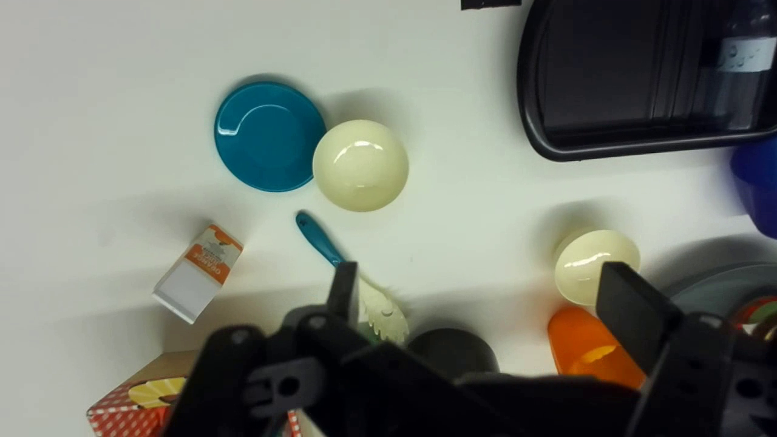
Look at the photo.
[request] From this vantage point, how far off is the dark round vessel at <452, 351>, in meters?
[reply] roughly 0.441 m
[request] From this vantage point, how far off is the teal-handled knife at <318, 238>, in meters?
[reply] roughly 0.431 m
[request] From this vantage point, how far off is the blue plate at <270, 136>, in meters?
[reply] roughly 0.397 m
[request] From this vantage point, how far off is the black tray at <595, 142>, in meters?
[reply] roughly 0.392 m
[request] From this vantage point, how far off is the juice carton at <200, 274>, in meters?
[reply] roughly 0.366 m
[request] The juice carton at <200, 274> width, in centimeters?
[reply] roughly 4.1 cm
